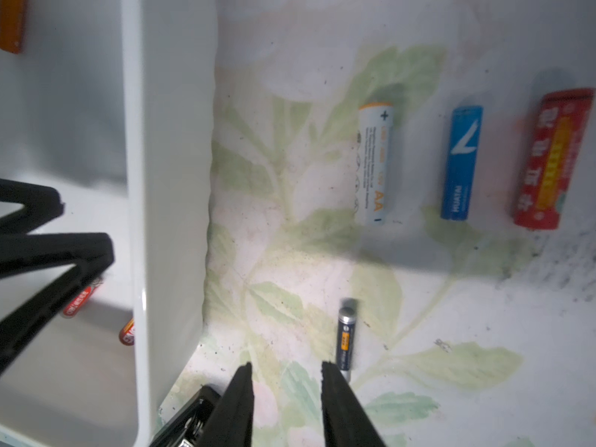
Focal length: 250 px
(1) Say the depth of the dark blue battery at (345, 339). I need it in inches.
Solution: 5.4 inches, roughly.
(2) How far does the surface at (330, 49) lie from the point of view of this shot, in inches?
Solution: It's roughly 4.5 inches from the lens.
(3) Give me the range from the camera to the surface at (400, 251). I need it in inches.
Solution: Approximately 5.1 inches.
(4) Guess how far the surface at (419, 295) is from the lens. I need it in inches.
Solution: 5.2 inches from the camera.
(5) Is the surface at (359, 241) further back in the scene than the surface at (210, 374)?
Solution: No.
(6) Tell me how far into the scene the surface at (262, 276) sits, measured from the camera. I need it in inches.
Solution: About 5.7 inches.
